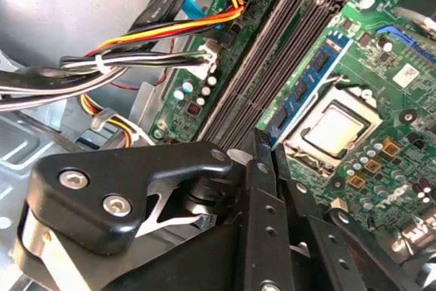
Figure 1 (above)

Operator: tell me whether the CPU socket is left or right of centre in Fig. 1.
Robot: Right
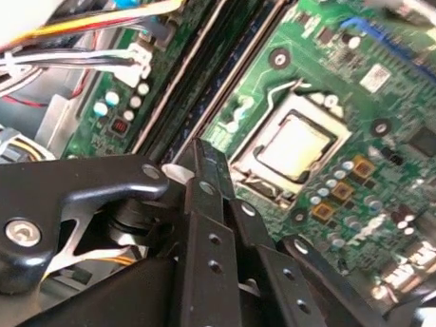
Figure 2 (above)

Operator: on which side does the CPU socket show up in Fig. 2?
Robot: Right
